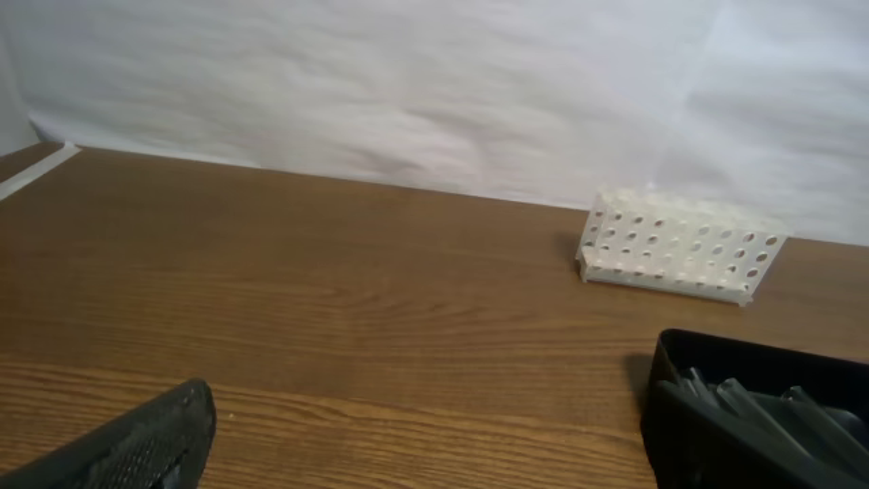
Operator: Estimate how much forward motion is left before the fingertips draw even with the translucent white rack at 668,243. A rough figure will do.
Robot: 0.35 m
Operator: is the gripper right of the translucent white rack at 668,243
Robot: nope
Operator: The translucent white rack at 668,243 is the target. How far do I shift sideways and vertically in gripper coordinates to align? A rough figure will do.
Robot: right 0.23 m, then down 0.13 m
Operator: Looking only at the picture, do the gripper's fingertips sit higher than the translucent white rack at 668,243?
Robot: nope
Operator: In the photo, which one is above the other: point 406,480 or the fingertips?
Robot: the fingertips
